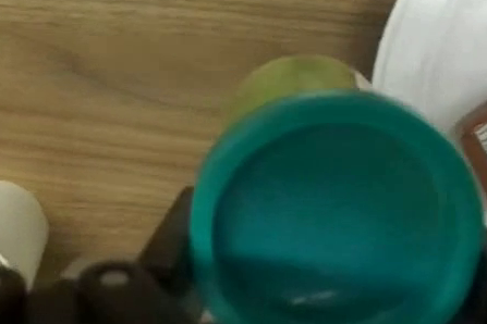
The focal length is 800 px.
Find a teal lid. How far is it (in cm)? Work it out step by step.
Pixel: (336, 229)
Edges: (191, 229), (482, 229)
Span in pixels = 482 - 191 = 291 px
True span ~ 5.2 cm
Depth = focal length * true span / span in pixels = 800 * 5.2 / 291 = 14.3 cm
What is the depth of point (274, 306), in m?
0.152
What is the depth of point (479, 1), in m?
0.295
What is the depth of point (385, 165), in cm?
14.6
